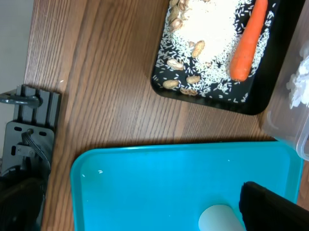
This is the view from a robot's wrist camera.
the orange carrot at (248, 41) distance from viewpoint (mm):
318
the point at (35, 202) depth (from camera) (mm):
87
viewer distance to the point at (302, 141) (mm):
288
depth of the point at (30, 79) (mm):
303
d(the point at (302, 141), the orange carrot at (248, 41)) (mm):
159
distance from camera to the point at (118, 102) (mm):
333
the point at (288, 101) camera depth (mm):
339
